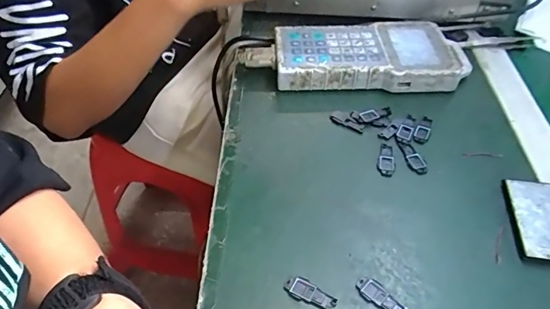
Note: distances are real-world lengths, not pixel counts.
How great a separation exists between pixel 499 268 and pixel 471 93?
219 millimetres

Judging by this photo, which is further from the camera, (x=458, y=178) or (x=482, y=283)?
(x=458, y=178)

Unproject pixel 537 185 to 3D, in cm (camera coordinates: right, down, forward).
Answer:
(23.3, 2.7, 39.1)

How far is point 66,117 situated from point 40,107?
3.2cm

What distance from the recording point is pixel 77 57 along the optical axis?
0.490 metres

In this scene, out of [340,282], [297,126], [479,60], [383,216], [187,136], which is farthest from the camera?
[187,136]

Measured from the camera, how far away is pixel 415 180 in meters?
0.409

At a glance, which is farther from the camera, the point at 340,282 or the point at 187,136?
the point at 187,136

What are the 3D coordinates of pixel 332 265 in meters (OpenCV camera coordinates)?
(0.045, 0.088, 0.348)

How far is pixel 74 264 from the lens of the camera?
0.281 m

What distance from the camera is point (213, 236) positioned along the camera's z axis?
366mm

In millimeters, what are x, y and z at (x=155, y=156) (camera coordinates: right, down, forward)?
(-209, 3, 769)

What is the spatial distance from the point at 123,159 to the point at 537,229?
2.304 ft

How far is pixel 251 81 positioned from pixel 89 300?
0.323 metres

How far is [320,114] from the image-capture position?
18.36 inches

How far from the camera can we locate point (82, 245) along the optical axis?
297mm

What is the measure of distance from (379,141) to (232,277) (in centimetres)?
20.2

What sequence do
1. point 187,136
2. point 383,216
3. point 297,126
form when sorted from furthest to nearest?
point 187,136, point 297,126, point 383,216

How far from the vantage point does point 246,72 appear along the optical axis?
51.2 cm

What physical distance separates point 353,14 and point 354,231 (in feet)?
1.084

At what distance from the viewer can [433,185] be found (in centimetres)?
40.5

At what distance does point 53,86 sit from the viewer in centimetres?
50.9

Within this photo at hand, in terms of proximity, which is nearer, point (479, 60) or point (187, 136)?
point (479, 60)
